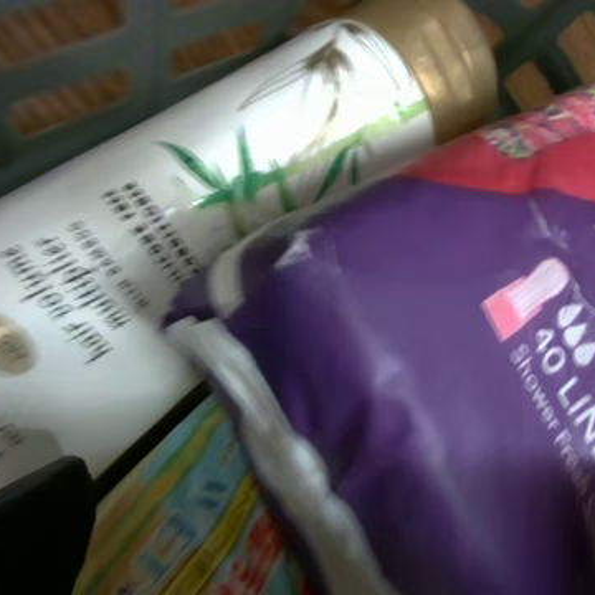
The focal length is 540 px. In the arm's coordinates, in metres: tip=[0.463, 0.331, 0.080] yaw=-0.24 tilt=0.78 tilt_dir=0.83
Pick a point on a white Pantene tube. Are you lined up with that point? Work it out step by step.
White Pantene tube: pixel (7, 366)
Spot straight below the gripper: (358, 488)
Offset right in the image ~ -0.059 m
Offset up in the image ~ 0.021 m
Image right, in the arm's axes = (cos(yaw), sin(yaw)) = (cos(-0.24), sin(-0.24)) = (0.971, -0.238)
Image up, in the arm's axes = (-sin(yaw), cos(yaw)) = (0.238, 0.971)
Move = offset right * image right + offset up * image up = -0.059 * (0.971, -0.238) + 0.021 * (0.238, 0.971) = (-0.052, 0.034) m
Target = tip + move = (0.463, 0.331) + (-0.052, 0.034) = (0.411, 0.365) m
Length of the move = sqrt((-0.052)**2 + 0.034**2) = 0.062 m
Lined up (within 0.02 m)? 0.062 >= 0.02, so no
